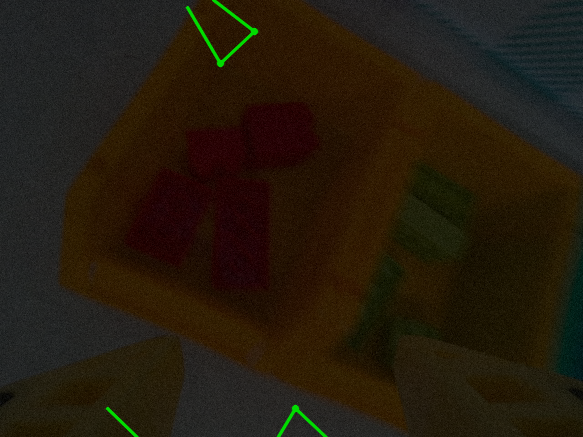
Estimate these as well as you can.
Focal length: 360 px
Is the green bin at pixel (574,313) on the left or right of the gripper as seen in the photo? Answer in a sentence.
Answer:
Measured against the claw, the green bin at pixel (574,313) lies right.
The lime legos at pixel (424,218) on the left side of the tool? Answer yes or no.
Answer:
No.
